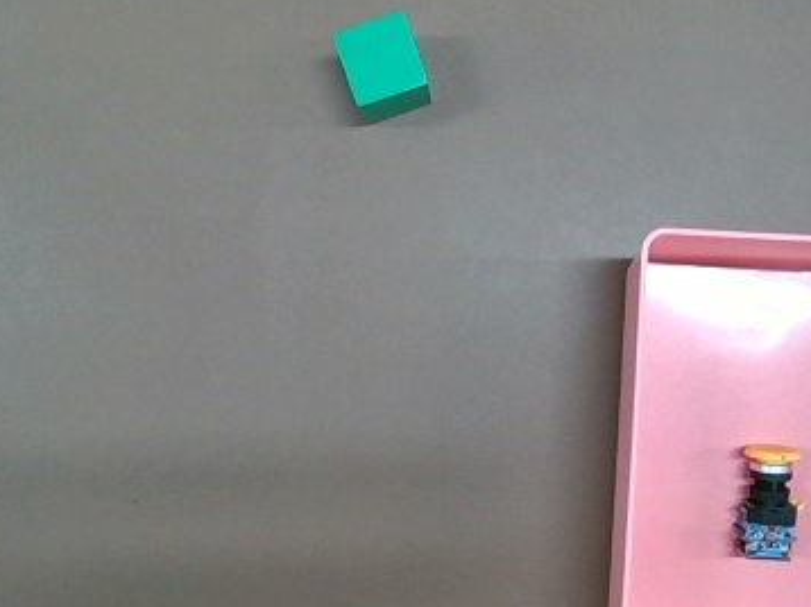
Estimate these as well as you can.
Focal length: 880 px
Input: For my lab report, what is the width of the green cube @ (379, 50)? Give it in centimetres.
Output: 5.0
